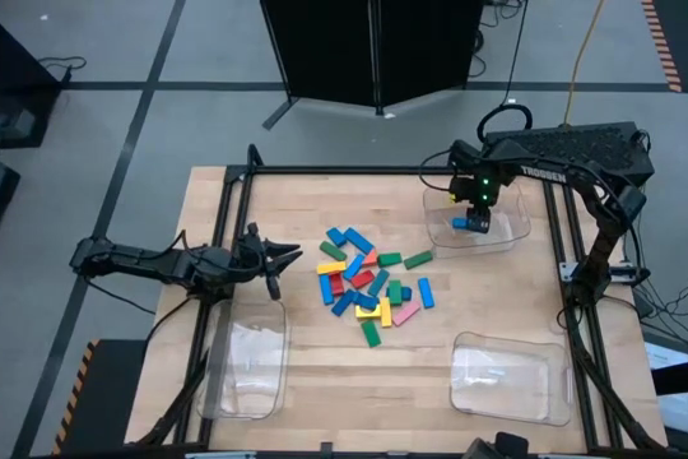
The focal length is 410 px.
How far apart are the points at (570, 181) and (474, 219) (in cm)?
27.2
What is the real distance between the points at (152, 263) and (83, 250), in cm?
18.5
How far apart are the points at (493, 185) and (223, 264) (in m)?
0.587
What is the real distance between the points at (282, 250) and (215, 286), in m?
0.158
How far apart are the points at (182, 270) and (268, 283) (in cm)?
17.3
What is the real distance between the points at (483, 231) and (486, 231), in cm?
0.6
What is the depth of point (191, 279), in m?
0.813
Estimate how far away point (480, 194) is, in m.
0.940
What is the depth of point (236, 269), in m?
0.861
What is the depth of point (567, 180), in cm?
73.0
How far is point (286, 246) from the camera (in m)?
0.925
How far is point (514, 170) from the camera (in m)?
0.808
